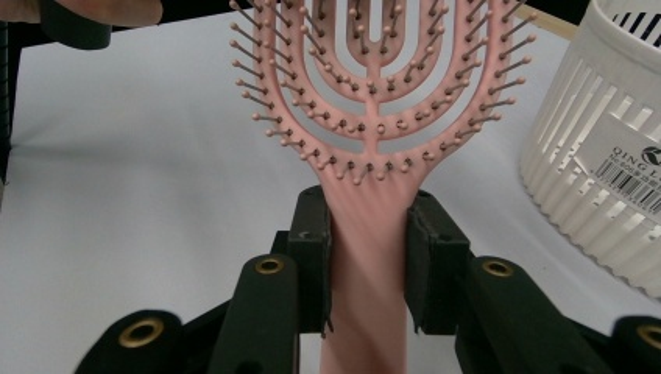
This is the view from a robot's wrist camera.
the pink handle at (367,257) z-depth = 83 millimeters
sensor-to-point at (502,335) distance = 52 millimeters
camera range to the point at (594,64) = 147 millimeters
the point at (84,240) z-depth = 191 millimeters
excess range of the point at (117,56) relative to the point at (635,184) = 194 millimeters
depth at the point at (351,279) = 84 millimeters
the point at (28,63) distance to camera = 324 millimeters
